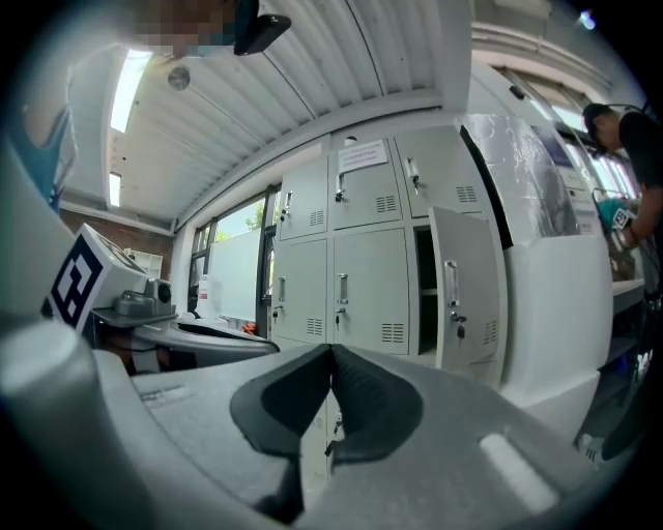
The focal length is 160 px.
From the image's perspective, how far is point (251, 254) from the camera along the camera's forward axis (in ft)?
6.78

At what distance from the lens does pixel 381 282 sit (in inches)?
19.83

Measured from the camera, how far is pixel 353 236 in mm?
573

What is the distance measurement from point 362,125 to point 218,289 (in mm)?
2193

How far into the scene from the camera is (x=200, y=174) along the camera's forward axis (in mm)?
1920

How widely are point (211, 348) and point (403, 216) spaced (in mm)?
579

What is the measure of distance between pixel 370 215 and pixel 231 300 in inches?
95.00

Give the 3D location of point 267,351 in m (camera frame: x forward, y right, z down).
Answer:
(0.103, -0.048, 0.065)

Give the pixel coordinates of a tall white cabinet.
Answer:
[548, 322]

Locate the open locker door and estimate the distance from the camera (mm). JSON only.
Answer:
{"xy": [469, 285], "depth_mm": 325}

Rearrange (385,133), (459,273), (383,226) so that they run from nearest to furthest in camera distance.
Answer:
(459,273), (383,226), (385,133)

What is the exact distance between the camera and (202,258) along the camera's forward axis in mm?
2848

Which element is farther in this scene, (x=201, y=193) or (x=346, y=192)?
(x=201, y=193)

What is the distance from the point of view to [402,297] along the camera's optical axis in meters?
0.47

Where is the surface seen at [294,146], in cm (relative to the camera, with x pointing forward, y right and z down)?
(154.2, -44.0, -138.2)

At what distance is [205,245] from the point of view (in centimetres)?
289.1

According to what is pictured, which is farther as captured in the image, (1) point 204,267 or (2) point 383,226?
(1) point 204,267

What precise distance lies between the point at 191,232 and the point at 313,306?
4321 millimetres

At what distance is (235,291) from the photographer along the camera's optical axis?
210.5 centimetres
